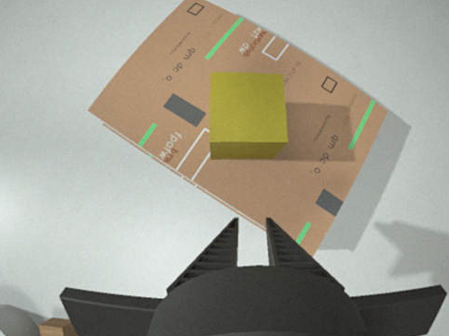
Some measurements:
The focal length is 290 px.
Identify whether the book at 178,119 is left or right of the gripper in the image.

Hmm, left.

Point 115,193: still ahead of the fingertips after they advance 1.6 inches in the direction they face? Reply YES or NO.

YES

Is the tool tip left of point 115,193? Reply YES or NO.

NO

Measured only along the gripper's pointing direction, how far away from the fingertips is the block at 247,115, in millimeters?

40 millimeters forward.

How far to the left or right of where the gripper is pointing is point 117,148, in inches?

I'd say 4.6 inches to the left.

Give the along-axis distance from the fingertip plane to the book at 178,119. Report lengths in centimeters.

About 8.2 centimeters, forward only.

